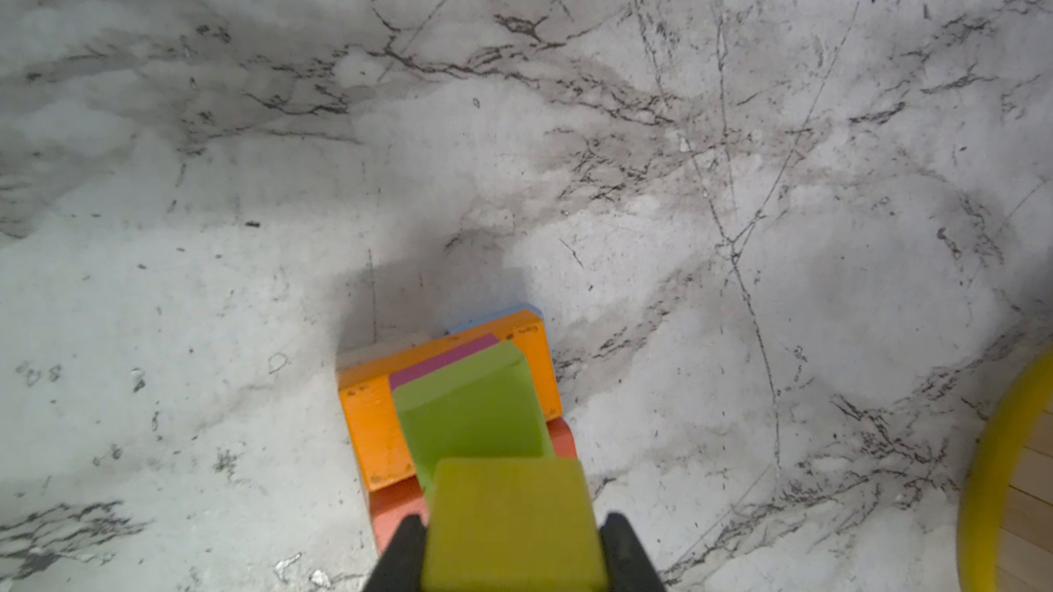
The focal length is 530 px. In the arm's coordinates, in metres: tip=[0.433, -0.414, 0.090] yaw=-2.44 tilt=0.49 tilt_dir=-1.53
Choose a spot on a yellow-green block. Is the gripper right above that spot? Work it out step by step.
Yellow-green block: at (512, 572)
Going straight down, the gripper lands at: (501, 551)
Gap right in the picture ≈ -0.002 m
Gap up in the picture ≈ 0.004 m
Picture right, in the arm's axes = (cos(yaw), sin(yaw)) = (cos(-2.44), sin(-2.44)) = (-0.764, -0.645)
Picture up, in the arm's axes = (-sin(yaw), cos(yaw)) = (0.645, -0.764)
Move = gap right × picture right + gap up × picture up = -0.002 × (-0.764, -0.645) + 0.004 × (0.645, -0.764) = (0.004, -0.002) m
New position = tip + move = (0.433, -0.414) + (0.004, -0.002) = (0.437, -0.416) m
Distance to move = √(0.004² + (-0.002)²) = 0.004 m
Lined up (within 0.02 m)? 0.004 < 0.02, so yes
